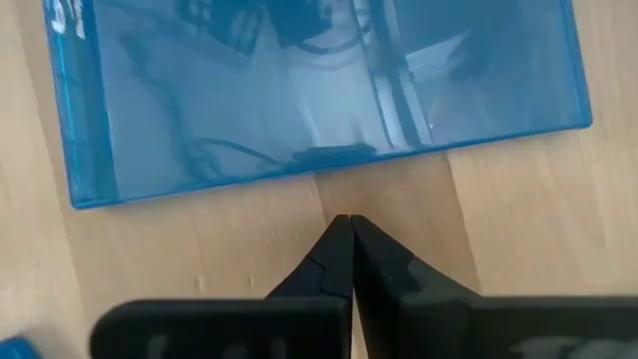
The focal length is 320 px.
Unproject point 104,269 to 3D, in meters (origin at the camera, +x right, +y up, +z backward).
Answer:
(-0.077, -0.033, -0.115)

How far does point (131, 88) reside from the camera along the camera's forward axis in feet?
0.371

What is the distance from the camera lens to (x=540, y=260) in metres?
0.113

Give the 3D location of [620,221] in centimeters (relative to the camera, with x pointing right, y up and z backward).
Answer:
(10.8, -1.5, -11.3)

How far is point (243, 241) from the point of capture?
0.115m

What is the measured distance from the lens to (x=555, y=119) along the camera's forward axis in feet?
0.356

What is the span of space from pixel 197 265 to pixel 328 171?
0.188 feet

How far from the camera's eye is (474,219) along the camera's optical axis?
114 mm

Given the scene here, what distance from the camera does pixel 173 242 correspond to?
115 millimetres

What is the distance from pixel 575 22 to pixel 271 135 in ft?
0.382

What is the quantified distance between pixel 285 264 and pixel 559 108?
0.356 feet

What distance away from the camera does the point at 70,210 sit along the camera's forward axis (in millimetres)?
116

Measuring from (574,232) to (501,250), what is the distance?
0.088 ft

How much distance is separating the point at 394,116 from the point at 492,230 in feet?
0.178

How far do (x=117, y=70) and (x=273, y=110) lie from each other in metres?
0.058

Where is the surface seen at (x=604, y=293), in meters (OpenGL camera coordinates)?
(0.102, -0.041, -0.113)

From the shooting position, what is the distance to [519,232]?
11.4 cm

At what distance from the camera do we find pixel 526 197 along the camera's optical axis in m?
0.114
